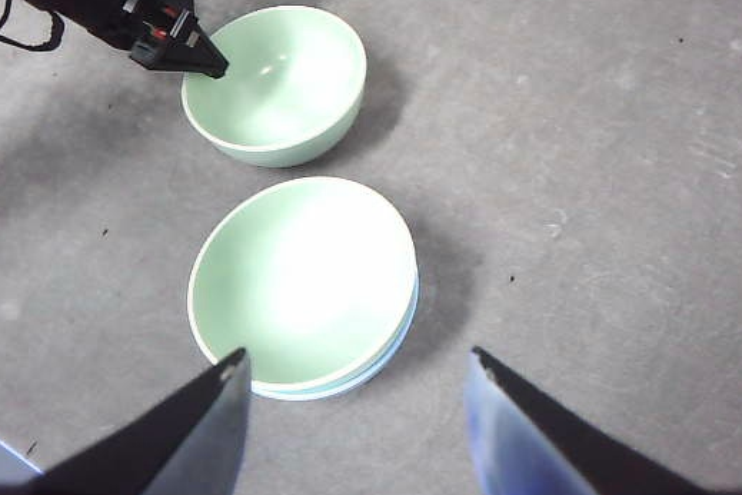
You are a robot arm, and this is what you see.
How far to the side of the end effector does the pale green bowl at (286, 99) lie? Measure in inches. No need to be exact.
Left 2 in.
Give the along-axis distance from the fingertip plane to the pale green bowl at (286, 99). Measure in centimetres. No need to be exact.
40 cm.
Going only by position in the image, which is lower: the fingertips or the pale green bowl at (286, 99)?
The fingertips.
